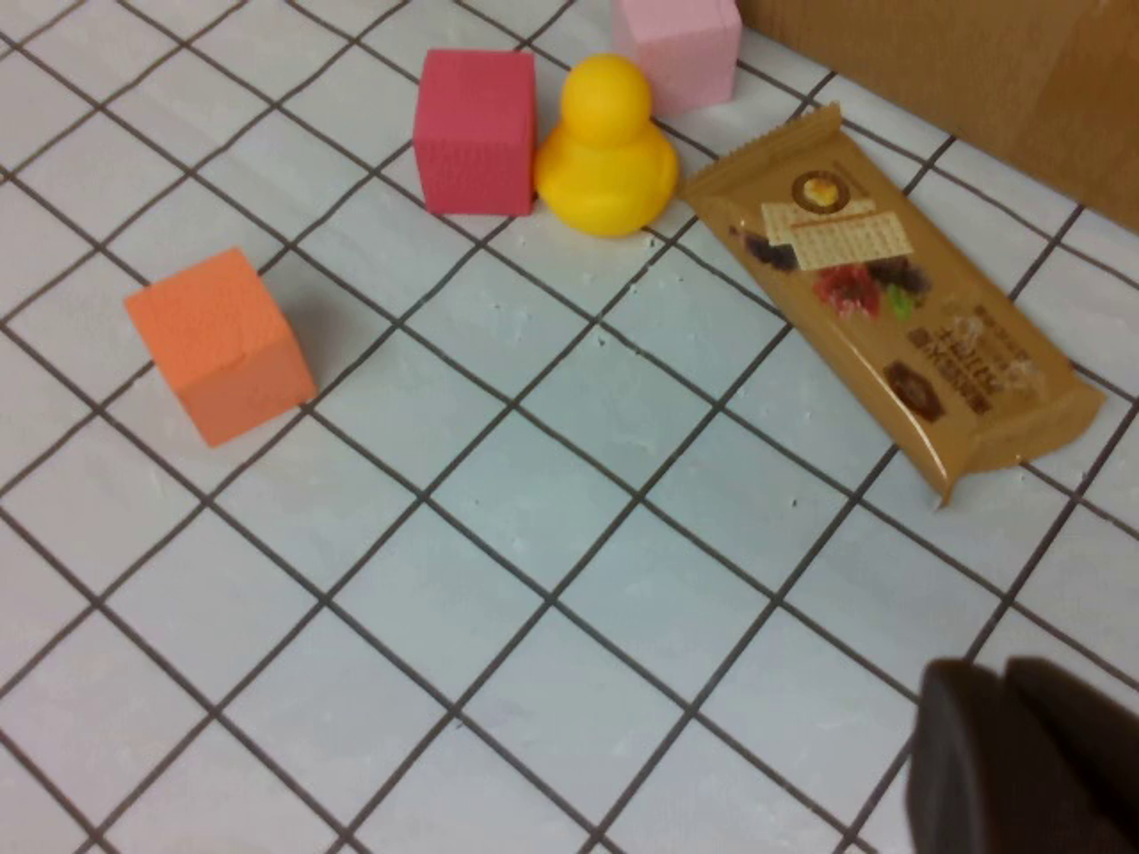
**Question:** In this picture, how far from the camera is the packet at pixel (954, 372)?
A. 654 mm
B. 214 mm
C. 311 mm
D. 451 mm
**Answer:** C.

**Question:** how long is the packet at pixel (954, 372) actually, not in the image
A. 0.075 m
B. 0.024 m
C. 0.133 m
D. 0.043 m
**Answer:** C.

